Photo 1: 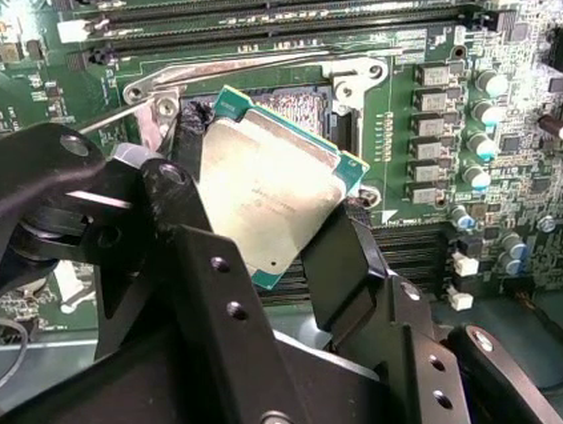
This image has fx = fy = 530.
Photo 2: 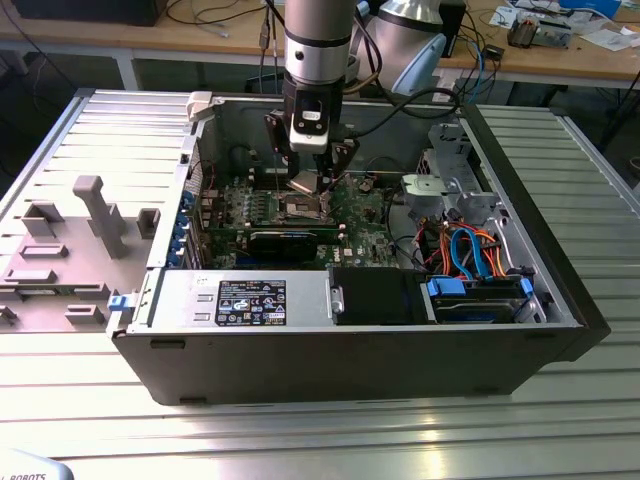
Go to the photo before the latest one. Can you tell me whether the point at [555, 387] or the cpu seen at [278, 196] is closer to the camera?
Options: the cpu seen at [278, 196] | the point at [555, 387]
the cpu seen at [278, 196]
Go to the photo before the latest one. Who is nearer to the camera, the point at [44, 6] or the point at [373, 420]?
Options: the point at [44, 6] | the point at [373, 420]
the point at [373, 420]
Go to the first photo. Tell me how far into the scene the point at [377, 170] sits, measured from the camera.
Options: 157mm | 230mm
230mm
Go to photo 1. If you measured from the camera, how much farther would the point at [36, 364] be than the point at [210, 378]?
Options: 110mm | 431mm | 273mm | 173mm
173mm
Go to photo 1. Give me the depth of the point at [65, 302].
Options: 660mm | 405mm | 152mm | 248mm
248mm
